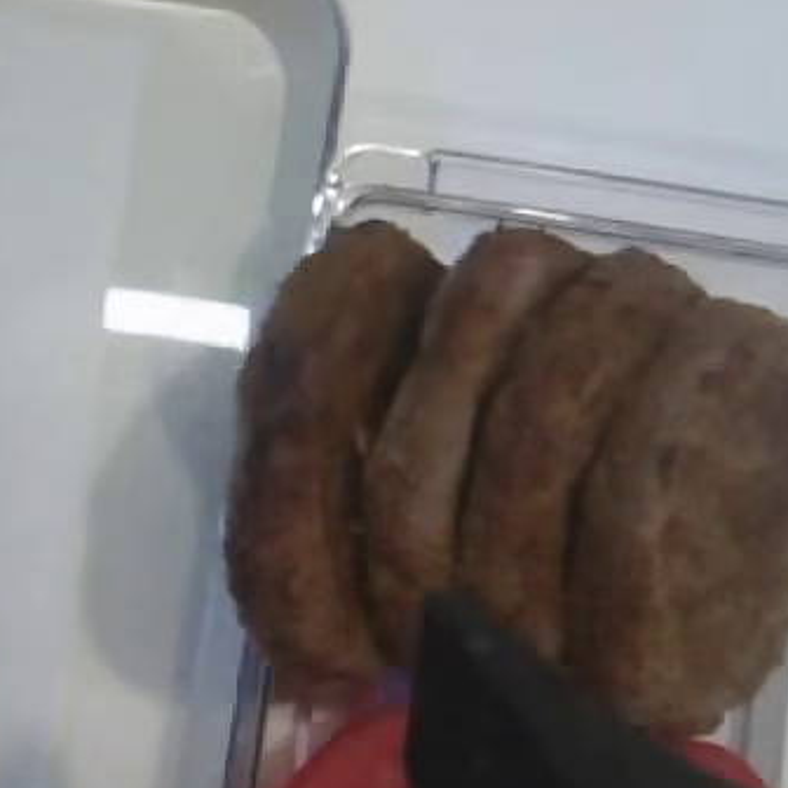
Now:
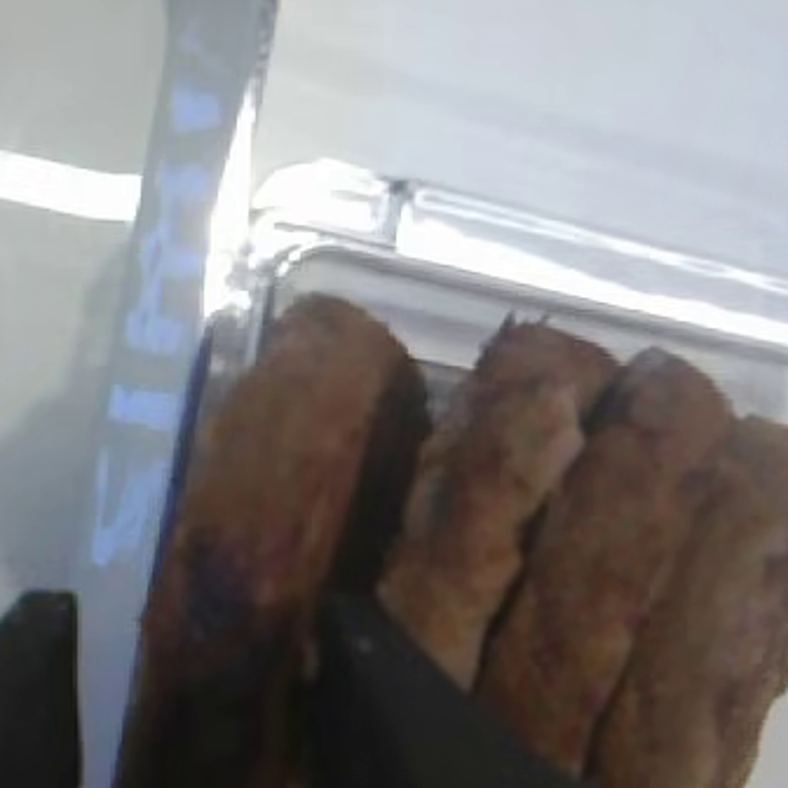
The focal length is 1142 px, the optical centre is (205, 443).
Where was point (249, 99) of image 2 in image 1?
[336, 116]
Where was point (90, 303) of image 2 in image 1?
[238, 274]
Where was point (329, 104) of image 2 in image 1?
[410, 125]
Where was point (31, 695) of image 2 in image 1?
on the gripper
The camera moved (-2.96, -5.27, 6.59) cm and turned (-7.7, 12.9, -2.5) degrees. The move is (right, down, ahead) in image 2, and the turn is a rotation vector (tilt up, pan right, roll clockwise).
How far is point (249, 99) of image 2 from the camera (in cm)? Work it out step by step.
In image 1: (336, 116)
Lens distortion: small
Corrected for the turn = (336, 116) rotated by (7.7, -12.9, 2.5) degrees = (96, -57)
Shift in y = -57 - 99 = -156 px
Pixels from centre = -57 - 443 = -500 px
Depth = (focal length · move down - pixels from centre · move ahead) / shift = (1142 · (-5.27) - (-500) · 6.59) / (-156) = (-6018.34 - (-3295)) / (-156) = -2723.34 / (-156) = 17.5 cm
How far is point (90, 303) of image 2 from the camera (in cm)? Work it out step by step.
In image 1: (238, 274)
Lens distortion: small
Corrected for the turn = (238, 274) rotated by (7.7, -12.9, 2.5) degrees = (-14, 104)
Shift in y = 104 - 303 = -199 px
Pixels from centre = 104 - 443 = -339 px
Depth = (focal length · move down - pixels from centre · move ahead) / shift = (1142 · (-5.27) - (-339) · 6.59) / (-199) = (-6018.34 - (-2234.01)) / (-199) = -3784.33 / (-199) = 19.0 cm
